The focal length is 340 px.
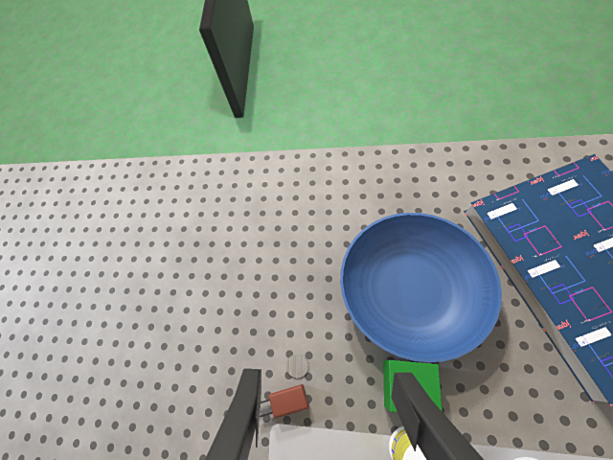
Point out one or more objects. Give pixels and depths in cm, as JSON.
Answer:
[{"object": "block", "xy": [420, 373], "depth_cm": 33.5}, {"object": "bowl", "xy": [420, 287], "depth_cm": 40.5}, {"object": "plug", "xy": [287, 402], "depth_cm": 35.4}, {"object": "coin", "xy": [297, 366], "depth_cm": 38.3}, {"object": "book", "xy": [590, 275], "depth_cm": 37.8}]

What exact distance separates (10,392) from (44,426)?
0.072 m

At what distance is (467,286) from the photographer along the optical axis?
0.393 meters

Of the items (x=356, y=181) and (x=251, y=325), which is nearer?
(x=251, y=325)

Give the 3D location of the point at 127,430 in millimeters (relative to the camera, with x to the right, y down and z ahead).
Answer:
(-208, 233, 370)

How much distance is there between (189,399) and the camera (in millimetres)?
379

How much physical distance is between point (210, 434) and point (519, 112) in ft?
4.904

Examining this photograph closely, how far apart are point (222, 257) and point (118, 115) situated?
1475 mm

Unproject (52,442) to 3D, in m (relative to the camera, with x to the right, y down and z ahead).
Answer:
(-0.303, 0.252, 0.370)

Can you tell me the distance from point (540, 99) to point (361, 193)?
129.0 centimetres

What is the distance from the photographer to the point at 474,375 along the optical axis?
37.2 cm

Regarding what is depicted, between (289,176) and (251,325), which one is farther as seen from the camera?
(289,176)

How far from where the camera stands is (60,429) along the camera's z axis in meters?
0.374

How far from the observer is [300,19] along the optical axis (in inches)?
65.06

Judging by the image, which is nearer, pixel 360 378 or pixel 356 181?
pixel 360 378

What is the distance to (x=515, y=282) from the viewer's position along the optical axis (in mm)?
400

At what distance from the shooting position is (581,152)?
458 millimetres

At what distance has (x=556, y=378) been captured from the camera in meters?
0.368
